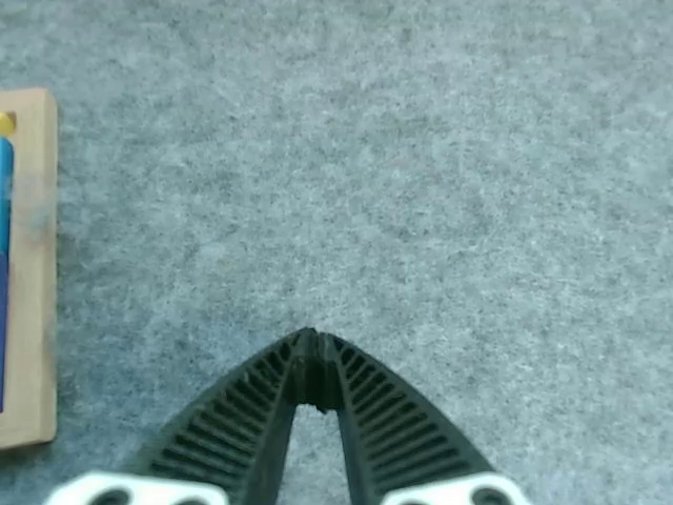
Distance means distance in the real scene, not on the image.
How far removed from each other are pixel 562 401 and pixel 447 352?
3.9cm

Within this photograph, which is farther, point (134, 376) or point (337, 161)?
point (337, 161)

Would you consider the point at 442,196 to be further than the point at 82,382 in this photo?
Yes

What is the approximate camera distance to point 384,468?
0.271 feet

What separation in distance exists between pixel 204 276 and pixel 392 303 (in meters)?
0.063

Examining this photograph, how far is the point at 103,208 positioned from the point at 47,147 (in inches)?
1.12

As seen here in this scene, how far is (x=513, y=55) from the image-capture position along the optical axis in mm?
195

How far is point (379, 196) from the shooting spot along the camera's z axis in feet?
0.562

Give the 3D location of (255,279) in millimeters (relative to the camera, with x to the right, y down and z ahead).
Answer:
(-31, 9, 158)

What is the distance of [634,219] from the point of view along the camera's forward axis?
0.174 metres

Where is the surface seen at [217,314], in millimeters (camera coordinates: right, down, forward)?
(-43, 20, 154)

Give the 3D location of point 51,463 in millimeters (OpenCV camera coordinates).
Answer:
(-86, 61, 137)

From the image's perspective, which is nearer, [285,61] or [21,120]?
[21,120]

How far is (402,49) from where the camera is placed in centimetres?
19.3

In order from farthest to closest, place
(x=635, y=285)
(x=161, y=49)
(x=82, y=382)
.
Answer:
1. (x=161, y=49)
2. (x=635, y=285)
3. (x=82, y=382)

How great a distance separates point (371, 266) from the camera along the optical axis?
0.163m

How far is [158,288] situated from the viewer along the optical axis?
15.6cm

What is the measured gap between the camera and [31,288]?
0.145m

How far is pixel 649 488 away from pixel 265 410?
0.125 m

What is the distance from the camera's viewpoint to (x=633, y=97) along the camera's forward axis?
0.192m

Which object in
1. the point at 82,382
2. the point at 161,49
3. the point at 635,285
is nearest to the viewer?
the point at 82,382

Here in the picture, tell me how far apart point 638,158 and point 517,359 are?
0.094 m

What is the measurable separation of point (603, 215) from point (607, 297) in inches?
1.22
